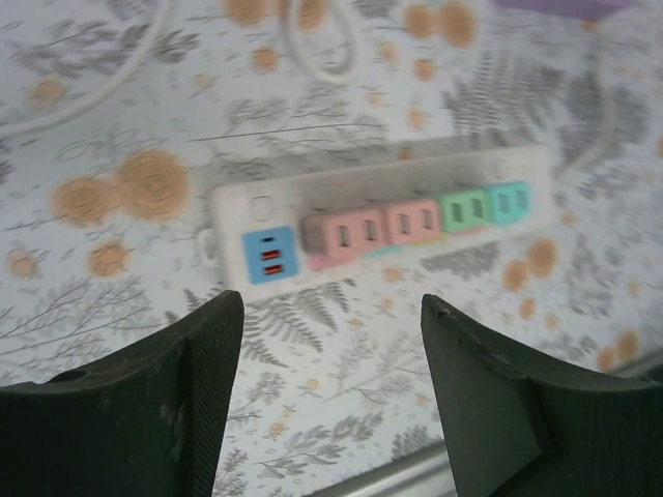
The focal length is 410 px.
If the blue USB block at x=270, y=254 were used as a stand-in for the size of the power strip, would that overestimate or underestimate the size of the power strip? underestimate
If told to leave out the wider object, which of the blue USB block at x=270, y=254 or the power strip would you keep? the blue USB block
